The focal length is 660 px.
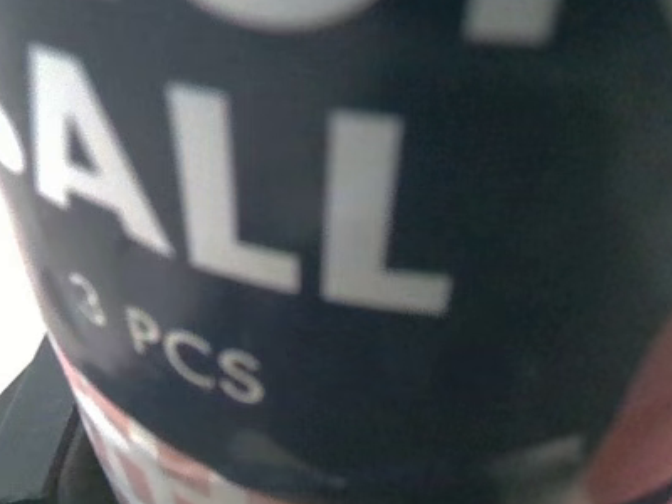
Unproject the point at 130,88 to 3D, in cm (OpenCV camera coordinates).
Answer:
(-1.2, -1.0, 3.9)

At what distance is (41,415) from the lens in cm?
6.0

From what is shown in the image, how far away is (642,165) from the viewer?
3.8cm

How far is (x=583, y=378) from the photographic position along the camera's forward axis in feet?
0.156

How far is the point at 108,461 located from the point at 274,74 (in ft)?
0.127

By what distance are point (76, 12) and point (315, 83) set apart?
1.5 centimetres

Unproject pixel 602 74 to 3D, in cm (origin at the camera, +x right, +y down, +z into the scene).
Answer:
(1.4, -0.9, 3.5)

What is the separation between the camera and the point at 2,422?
59 millimetres

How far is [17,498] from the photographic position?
0.175 feet

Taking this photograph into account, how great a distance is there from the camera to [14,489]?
5.4 centimetres

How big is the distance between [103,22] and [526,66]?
2.3 centimetres

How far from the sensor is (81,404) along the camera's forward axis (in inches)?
2.16

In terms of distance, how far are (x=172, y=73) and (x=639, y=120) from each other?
0.085 ft

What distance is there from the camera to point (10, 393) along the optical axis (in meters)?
0.062

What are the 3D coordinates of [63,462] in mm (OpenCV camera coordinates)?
(-24, 19, 57)

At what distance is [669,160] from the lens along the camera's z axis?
3.8cm
